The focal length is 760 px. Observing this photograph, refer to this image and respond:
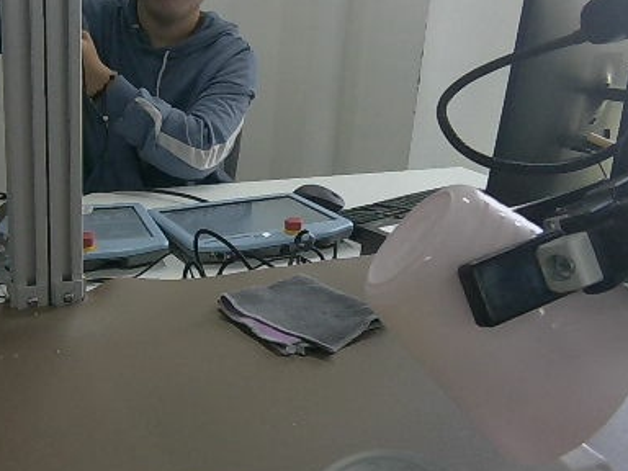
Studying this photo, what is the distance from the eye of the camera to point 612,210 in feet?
0.79

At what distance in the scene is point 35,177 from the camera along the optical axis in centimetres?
66.4

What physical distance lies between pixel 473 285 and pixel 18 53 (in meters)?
0.51

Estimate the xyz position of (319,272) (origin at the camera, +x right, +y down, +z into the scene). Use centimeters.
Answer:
(0.6, 4.2, 86.5)

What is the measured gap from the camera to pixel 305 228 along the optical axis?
1229 mm

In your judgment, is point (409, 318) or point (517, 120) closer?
point (409, 318)

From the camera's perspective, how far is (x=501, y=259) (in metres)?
0.25

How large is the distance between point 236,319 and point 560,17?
0.64m

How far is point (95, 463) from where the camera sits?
1.633 feet

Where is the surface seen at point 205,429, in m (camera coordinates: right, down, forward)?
(-0.078, 0.140, 0.547)

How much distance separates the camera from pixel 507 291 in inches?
9.85

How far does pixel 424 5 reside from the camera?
243.8 cm

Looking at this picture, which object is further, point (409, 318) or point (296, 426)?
point (296, 426)

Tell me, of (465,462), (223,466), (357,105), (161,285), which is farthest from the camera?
(357,105)

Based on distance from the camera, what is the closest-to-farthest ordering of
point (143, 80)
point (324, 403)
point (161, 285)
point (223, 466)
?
point (223, 466)
point (324, 403)
point (161, 285)
point (143, 80)

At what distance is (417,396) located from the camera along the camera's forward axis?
620 mm

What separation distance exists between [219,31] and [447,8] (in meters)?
1.15

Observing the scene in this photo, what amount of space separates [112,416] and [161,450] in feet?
0.18

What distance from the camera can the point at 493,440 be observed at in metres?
0.28

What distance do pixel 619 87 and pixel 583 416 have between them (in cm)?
111.2

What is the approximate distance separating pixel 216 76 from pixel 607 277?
4.551ft

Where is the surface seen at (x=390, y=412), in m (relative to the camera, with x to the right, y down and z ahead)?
(0.059, 0.138, 0.594)

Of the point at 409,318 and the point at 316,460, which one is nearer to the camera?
the point at 409,318
